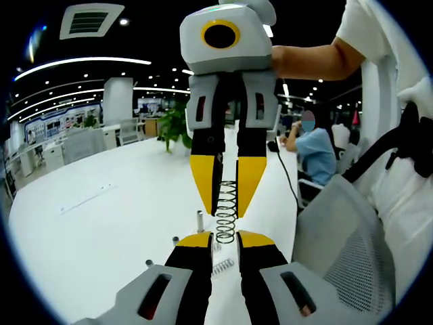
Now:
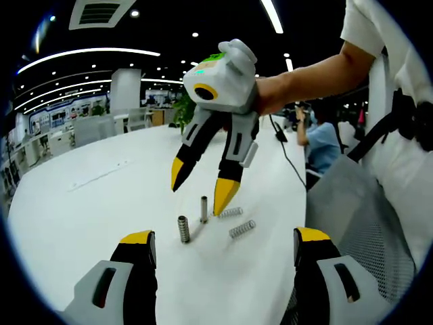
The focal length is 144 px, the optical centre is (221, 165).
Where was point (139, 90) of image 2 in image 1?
[132, 99]
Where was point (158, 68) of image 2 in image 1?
[150, 77]
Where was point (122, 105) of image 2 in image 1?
[115, 114]
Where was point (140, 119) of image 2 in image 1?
[132, 130]
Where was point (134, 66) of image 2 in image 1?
[126, 75]
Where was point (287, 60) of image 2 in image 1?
hidden
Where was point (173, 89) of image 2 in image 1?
[166, 97]
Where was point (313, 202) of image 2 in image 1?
[303, 229]
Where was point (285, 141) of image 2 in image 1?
[277, 150]
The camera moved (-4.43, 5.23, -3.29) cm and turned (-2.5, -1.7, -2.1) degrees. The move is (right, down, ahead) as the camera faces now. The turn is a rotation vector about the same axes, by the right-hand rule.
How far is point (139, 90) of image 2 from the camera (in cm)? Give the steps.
In image 1: (132, 99)
Lens distortion: too large to triangulate
Depth: about 435.3 cm
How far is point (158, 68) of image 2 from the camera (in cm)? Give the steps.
In image 1: (150, 77)
Lens distortion: too large to triangulate
Depth: about 446.0 cm
